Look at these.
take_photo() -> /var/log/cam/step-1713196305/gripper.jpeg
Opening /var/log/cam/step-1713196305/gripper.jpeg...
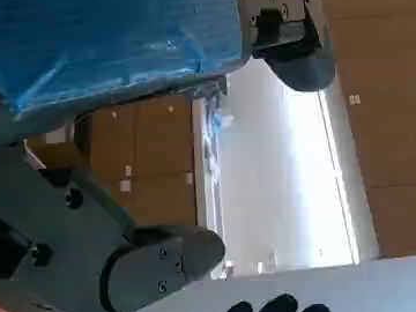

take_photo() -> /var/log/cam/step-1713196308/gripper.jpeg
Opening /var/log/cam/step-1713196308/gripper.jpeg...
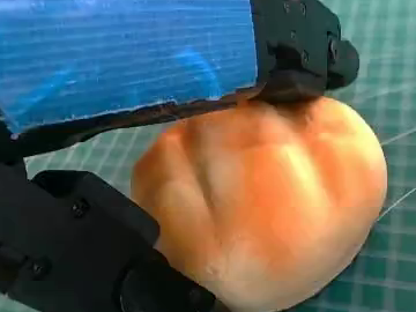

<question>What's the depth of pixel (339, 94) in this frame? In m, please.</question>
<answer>0.19</answer>
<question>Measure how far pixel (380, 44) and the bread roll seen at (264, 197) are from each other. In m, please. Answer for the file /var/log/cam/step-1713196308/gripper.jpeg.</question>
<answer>0.12</answer>
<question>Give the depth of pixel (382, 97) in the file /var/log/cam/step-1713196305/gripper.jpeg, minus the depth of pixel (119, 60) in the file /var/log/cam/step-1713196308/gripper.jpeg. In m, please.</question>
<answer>1.89</answer>
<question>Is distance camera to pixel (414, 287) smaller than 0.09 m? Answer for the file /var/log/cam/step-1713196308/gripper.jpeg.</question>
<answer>no</answer>
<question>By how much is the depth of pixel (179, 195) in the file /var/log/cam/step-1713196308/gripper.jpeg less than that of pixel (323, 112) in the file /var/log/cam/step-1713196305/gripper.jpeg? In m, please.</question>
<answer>2.18</answer>
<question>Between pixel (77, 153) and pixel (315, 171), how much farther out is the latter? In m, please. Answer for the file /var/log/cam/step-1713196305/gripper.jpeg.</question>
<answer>0.37</answer>
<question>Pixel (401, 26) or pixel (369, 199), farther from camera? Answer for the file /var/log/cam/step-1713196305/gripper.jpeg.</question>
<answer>pixel (401, 26)</answer>
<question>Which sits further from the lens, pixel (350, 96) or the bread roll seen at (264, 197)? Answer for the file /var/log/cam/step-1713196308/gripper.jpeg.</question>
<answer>pixel (350, 96)</answer>
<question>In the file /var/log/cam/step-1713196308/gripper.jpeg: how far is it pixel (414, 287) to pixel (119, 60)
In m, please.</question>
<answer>0.11</answer>
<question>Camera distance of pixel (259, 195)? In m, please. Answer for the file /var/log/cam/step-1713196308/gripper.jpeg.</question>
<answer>0.12</answer>
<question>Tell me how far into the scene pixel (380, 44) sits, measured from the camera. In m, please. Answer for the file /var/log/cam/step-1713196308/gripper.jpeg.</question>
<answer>0.20</answer>
